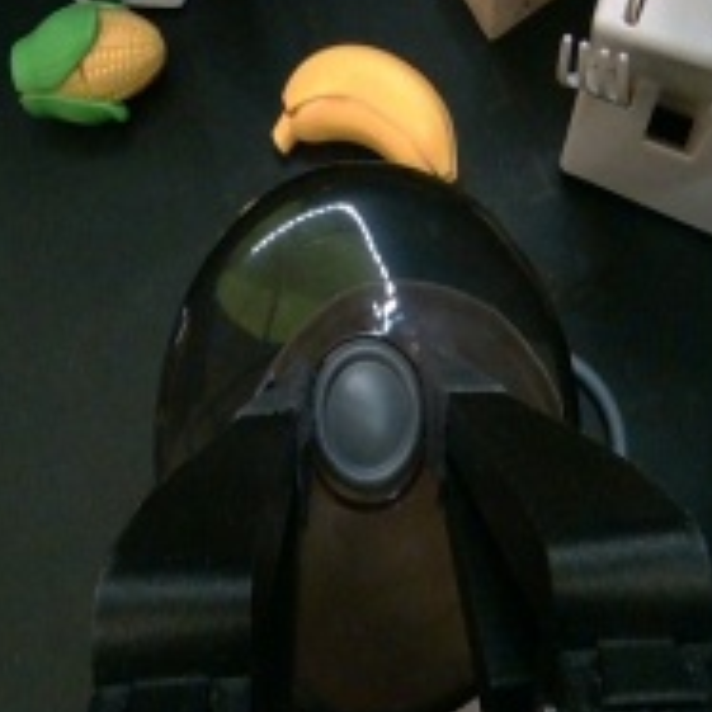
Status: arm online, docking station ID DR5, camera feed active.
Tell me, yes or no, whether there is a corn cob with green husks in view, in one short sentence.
Yes, there is a corn cob with green husks in view.
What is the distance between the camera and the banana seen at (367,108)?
Around 302 millimeters
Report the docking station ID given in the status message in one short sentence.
The docking station ID is DR5.
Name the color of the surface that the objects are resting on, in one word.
Black
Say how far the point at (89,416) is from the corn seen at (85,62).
Around 147 millimeters
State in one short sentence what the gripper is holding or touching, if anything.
The gripper's fingers are on either side of a glossy, dark, rounded object with a grey oval button on top.
